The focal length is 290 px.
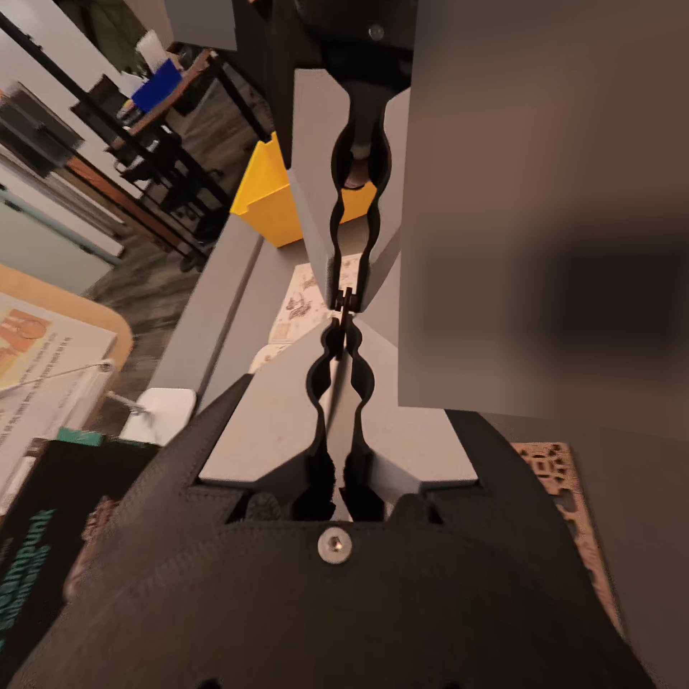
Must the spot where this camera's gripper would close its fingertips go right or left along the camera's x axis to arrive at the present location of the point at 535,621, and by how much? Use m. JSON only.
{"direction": "right", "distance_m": 0.028}

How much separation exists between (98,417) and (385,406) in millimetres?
2777

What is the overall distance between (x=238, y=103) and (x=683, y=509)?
3.57 meters

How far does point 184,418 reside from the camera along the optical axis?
17.93 inches

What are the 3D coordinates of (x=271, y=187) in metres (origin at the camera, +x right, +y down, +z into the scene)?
(-0.150, -0.321, 0.590)

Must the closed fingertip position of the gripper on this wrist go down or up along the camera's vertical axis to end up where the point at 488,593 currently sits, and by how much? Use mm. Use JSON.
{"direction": "down", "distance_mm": 53}

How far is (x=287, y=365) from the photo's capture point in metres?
0.10

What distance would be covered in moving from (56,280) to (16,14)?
304.0cm

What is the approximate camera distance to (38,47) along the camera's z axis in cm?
120.3

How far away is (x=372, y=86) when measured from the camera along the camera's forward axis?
0.14m

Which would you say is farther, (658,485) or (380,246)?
(658,485)

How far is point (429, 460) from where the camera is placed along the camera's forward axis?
0.07 m

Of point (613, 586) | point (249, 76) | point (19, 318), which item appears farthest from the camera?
point (249, 76)

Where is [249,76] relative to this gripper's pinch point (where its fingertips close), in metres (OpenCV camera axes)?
(-0.325, -0.904, 0.838)

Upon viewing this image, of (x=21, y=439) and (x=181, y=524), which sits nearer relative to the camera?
(x=181, y=524)

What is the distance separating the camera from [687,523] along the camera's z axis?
17.9 cm

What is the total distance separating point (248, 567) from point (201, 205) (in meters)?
2.21

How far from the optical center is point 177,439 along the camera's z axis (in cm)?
7.5

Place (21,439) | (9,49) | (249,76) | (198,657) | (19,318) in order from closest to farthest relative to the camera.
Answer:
(198,657), (21,439), (19,318), (249,76), (9,49)

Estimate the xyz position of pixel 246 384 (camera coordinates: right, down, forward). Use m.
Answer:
(-0.031, 0.013, 0.092)

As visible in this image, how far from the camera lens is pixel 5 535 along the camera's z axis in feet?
0.77

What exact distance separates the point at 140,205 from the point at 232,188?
1096 millimetres

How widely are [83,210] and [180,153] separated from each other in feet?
8.95

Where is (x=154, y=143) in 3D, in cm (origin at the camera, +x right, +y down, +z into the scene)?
(-129.3, -136.9, 196.7)

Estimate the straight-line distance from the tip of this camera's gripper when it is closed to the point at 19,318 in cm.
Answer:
40.5

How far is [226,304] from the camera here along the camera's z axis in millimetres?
558
